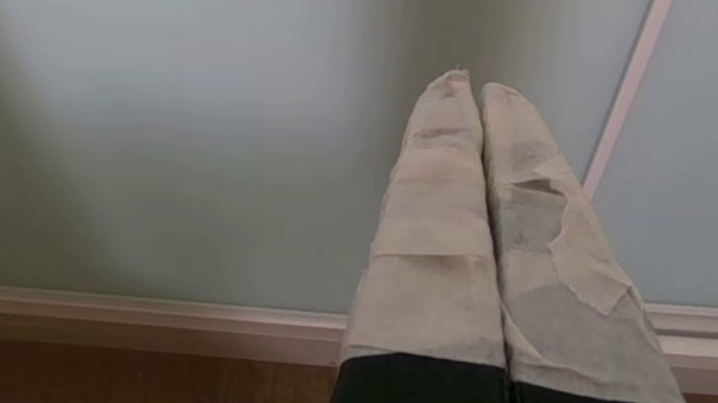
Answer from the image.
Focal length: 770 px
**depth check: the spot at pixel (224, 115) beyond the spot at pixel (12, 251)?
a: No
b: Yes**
a

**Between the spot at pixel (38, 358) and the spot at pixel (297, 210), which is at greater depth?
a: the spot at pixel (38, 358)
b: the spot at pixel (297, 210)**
a

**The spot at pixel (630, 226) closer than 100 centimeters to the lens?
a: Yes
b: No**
a

